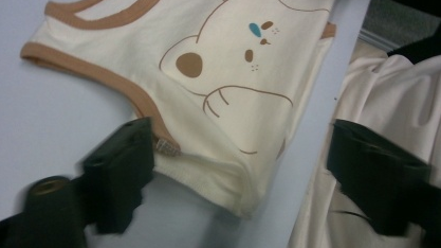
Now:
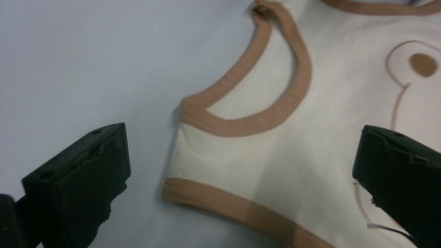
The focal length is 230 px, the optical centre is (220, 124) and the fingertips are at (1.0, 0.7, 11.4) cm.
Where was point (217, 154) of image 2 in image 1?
[72, 38]
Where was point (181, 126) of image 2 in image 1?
[47, 19]
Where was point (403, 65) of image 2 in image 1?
out of view
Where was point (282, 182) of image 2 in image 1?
[115, 55]
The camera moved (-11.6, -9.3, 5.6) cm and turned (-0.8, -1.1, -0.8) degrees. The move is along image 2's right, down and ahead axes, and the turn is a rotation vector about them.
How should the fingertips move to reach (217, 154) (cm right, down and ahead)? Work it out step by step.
Match in image 1: (72, 38)
Lens distortion: small
With the camera's turn undone = (72, 38) rotated by (0.8, 1.1, 0.8) degrees = (79, 33)
Shift in x = 79 - 217 = -138 px
Pixels from centre = 79 - 220 = -141 px
Depth = (focal length * move right - pixels from centre * move ahead) / shift = (230 * (-11.6) - (-141) * 5.6) / (-138) = (-2668 - (-789.6)) / (-138) = -1878.4 / (-138) = 13.6 cm
Right of the camera = (x - centre x) * depth / focal length = (217 - 220) * 13.6 / 230 = -0.2 cm
Down from the camera = (y - centre y) * depth / focal length = (154 - 124) * 13.6 / 230 = 1.8 cm
Offset = (right, down, depth) - fingertips = (-0.2, 1.8, 13.6) - (1.0, 0.7, 11.4) = (-1.2, 1.1, 2.2) cm
Between the fingers? no
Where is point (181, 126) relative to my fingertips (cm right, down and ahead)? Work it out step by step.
Match in image 1: (47, 19)
Lens distortion: small
With the camera's turn undone = (47, 19) rotated by (0.8, 1.1, 0.8) degrees = (54, 14)
Shift in x = 54 - 181 = -127 px
Pixels from centre = 54 - 220 = -166 px
Depth = (focal length * move right - pixels from centre * move ahead) / shift = (230 * (-11.6) - (-166) * 5.6) / (-127) = (-2668 - (-929.6)) / (-127) = -1738.4 / (-127) = 13.7 cm
Right of the camera = (x - centre x) * depth / focal length = (181 - 220) * 13.7 / 230 = -2.3 cm
Down from the camera = (y - centre y) * depth / focal length = (126 - 124) * 13.7 / 230 = 0.1 cm
Offset = (right, down, depth) - fingertips = (-2.3, 0.1, 13.7) - (1.0, 0.7, 11.4) = (-3.3, -0.6, 2.3) cm
Between the fingers? no
